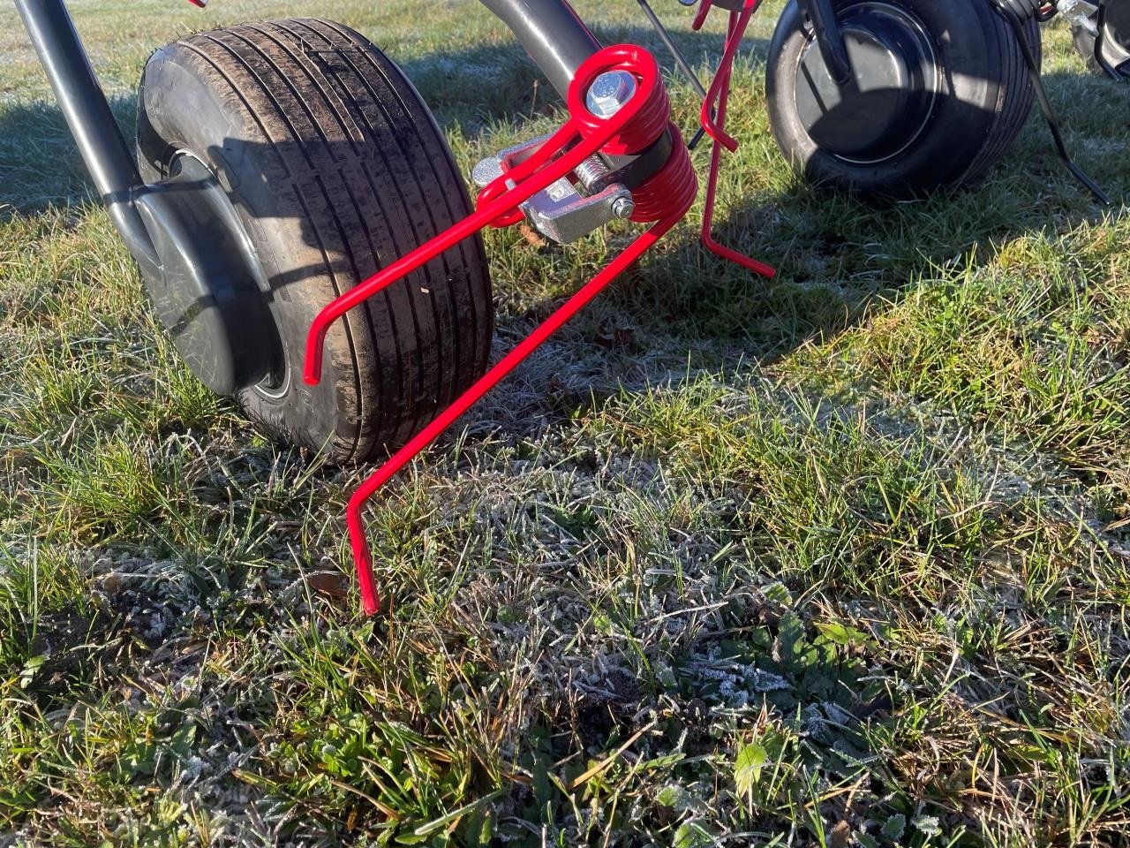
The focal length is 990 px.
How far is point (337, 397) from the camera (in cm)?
91.8
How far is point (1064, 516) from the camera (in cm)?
96.5
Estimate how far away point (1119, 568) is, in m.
0.901
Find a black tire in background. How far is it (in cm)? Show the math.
Pixel: (331, 222)
Endpoints: (243, 25), (423, 425)
Size in pixels = sqrt((423 - 243)^2 + (425 - 25)^2) = 439 px
Actual size: about 39.9 cm
Distance from the camera = focal length * actual size / size in pixels = 990 * 39.9 / 439 = 90.0 cm
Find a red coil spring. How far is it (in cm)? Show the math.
Pixel: (640, 130)
Endpoints: (604, 51), (678, 212)
Size in pixels = sqrt((678 - 604)^2 + (212 - 51)^2) = 177 px
Actual size: about 13.8 cm
Distance from the camera = focal length * actual size / size in pixels = 990 * 13.8 / 177 = 77.2 cm
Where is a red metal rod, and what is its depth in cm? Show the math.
Pixel: (475, 395)
Endpoints: (353, 551), (689, 205)
Size in pixels = sqrt((689 - 353)^2 + (551 - 205)^2) = 482 px
Actual size: about 41.4 cm
Distance from the camera = focal length * actual size / size in pixels = 990 * 41.4 / 482 = 85.0 cm
